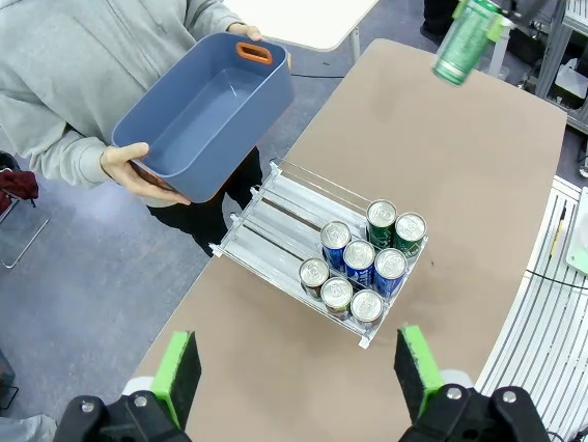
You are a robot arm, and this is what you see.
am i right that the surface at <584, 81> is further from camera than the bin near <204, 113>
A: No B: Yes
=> B
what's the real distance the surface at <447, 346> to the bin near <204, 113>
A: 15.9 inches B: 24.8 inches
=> B
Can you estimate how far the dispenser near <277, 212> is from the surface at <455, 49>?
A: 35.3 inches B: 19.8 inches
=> B
